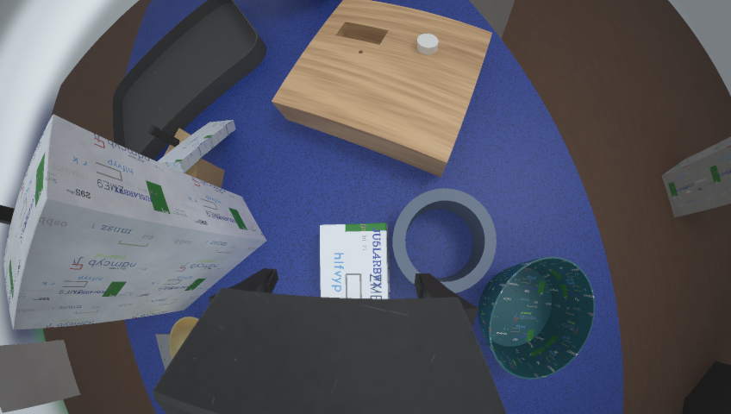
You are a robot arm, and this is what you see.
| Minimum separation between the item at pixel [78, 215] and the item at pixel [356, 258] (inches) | 3.2 |
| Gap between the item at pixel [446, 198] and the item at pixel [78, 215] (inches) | 6.1 |
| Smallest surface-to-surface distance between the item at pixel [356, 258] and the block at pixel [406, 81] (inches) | 3.0 |
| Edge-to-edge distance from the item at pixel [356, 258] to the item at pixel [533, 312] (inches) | 3.6 |
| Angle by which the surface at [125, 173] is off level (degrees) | 90 |
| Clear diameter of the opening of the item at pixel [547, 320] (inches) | 4.4 |
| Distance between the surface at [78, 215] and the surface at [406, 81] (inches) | 12.2 |
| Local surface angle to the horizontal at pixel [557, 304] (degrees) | 80 |
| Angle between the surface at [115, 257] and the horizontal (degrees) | 90 |
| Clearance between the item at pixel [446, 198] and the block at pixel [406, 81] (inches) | 1.0 |
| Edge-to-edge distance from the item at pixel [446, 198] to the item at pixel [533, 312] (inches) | 0.6 |
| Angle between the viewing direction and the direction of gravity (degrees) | 13 |
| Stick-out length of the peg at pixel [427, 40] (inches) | 0.5 |
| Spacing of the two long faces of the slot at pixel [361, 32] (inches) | 1.1 |
